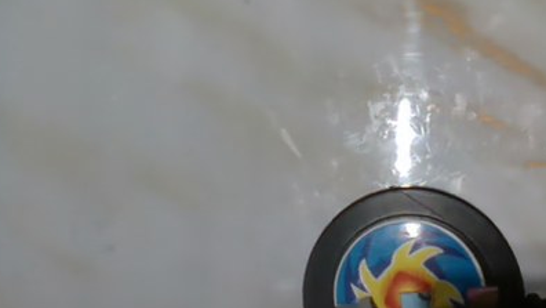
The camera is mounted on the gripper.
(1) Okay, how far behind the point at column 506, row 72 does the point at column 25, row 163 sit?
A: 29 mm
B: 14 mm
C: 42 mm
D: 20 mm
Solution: C
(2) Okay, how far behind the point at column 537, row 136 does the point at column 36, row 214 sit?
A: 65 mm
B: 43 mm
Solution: B
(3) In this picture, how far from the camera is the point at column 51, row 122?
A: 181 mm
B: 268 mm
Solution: B
